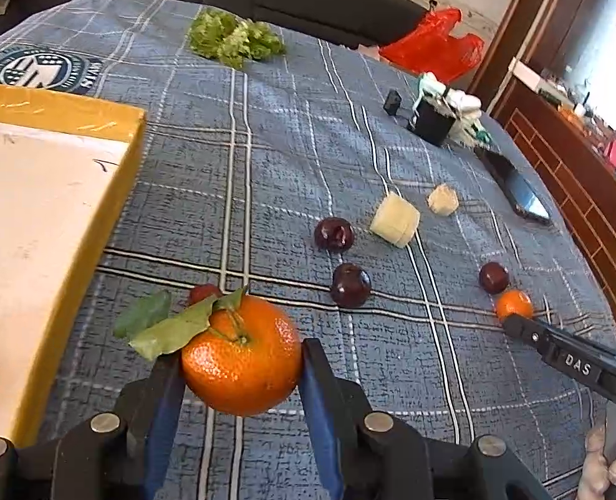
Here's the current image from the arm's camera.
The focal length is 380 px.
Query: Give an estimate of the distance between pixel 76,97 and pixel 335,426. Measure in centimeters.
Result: 28.0 centimetres
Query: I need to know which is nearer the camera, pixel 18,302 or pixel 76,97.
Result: pixel 18,302
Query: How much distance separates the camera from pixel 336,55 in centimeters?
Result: 61.0 centimetres
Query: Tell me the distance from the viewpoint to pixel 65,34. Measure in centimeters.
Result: 37.4 centimetres
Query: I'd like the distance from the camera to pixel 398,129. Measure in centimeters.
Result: 44.5 centimetres
